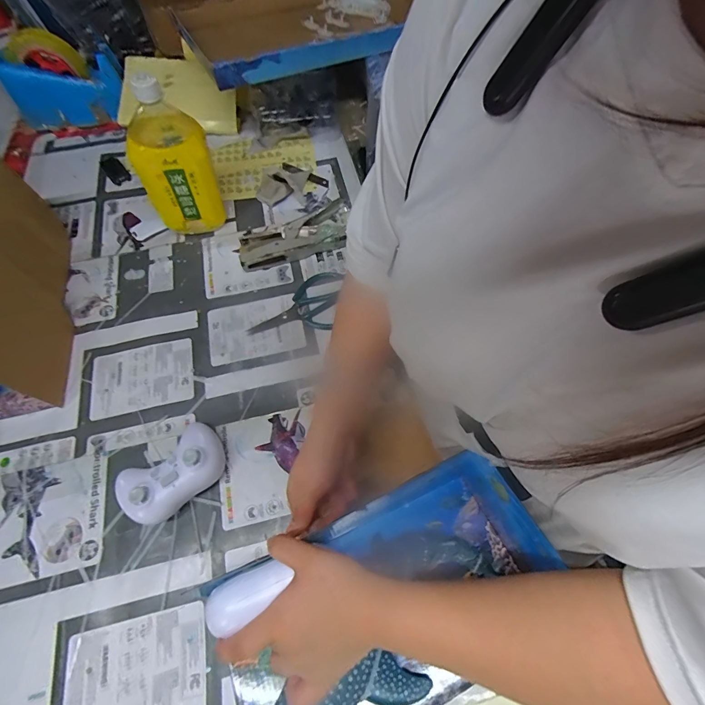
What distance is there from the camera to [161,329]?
0.494 metres

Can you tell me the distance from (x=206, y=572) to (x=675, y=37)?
49.3cm

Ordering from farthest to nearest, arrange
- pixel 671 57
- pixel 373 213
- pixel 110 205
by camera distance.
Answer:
pixel 110 205
pixel 373 213
pixel 671 57

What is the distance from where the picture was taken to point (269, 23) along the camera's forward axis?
0.636 metres

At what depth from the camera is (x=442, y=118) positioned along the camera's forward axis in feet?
0.597

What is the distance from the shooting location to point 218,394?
456 millimetres

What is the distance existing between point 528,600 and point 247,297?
1.525ft

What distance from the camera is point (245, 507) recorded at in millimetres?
395

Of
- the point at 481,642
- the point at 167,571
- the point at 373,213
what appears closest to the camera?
the point at 481,642

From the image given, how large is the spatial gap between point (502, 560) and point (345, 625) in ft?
0.601

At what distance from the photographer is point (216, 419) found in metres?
0.442

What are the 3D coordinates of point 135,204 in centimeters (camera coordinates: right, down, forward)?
(-37.1, -25.3, 60.3)

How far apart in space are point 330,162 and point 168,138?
0.865 feet

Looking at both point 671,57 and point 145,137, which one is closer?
point 671,57

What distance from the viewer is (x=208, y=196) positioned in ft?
1.683

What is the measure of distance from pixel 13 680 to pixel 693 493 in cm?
56.2

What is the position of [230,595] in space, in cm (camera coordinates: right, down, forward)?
(-9.6, 19.1, 27.8)

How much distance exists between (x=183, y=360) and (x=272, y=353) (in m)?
0.120

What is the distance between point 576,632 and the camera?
19.2 centimetres

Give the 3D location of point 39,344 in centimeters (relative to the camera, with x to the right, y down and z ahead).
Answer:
(-40.3, -1.0, 45.5)

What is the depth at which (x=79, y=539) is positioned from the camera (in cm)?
38.8

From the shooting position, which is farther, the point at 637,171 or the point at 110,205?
the point at 110,205

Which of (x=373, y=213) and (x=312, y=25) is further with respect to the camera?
(x=312, y=25)
